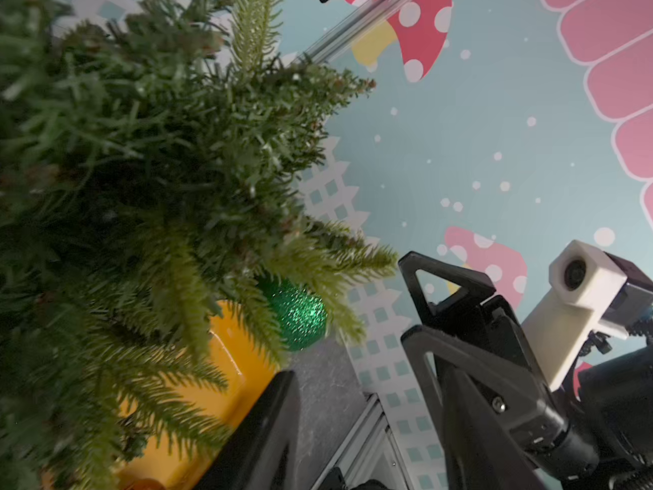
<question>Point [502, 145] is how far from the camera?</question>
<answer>60.2 centimeters.</answer>
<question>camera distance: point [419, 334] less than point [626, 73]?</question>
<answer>Yep.</answer>
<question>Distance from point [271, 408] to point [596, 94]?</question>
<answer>70.3 centimeters.</answer>
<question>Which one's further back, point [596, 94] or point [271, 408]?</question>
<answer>Point [596, 94].</answer>
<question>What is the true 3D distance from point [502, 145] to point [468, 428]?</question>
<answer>64.8 centimeters.</answer>
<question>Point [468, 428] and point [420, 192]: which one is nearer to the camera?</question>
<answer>Point [468, 428].</answer>
